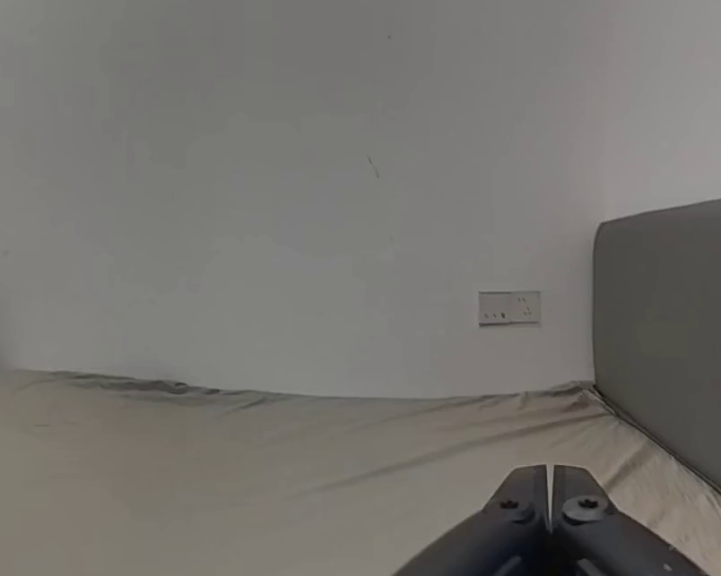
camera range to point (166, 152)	1.53 m
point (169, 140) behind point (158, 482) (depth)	0.61 m
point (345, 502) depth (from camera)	0.84 m
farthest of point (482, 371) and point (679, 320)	point (482, 371)
